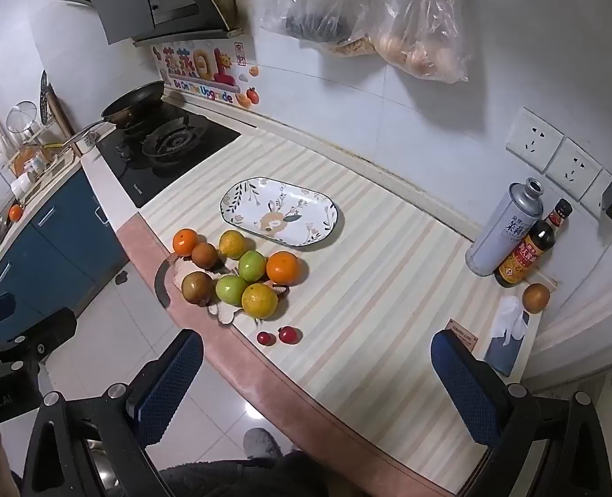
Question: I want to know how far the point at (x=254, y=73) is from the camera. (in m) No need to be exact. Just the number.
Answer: 0.69

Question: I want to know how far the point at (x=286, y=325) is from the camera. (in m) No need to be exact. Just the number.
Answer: 0.49

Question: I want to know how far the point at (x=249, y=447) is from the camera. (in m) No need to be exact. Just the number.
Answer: 0.92

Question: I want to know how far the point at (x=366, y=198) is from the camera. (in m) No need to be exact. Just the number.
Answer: 0.65

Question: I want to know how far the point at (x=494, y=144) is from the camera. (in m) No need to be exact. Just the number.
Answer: 0.39

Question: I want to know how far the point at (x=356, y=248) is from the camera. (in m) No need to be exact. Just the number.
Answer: 0.57

